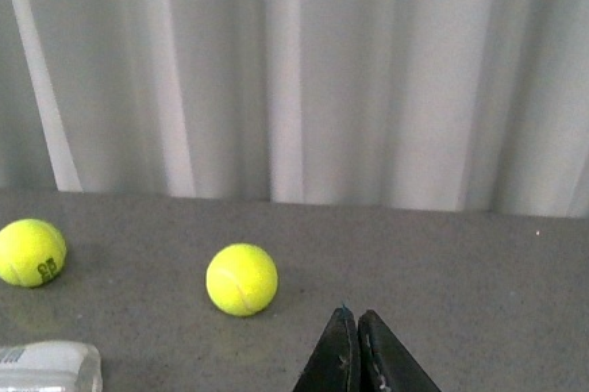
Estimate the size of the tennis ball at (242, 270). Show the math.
Real span ≈ 6.8 cm
Endpoints: (242, 243), (242, 315)
Span in the image = 315 - 243 = 72 px
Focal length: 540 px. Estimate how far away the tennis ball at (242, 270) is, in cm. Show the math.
Depth = focal length * real span / span in the image = 540 * 6.8 / 72 = 51.0 cm
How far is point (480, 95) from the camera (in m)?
0.62
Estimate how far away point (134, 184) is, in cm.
76.5
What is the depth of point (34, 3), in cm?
59.1
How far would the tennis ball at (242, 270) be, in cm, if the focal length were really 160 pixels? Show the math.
Depth = focal length * real span / span in the image = 160 * 6.8 / 72 = 15.1 cm
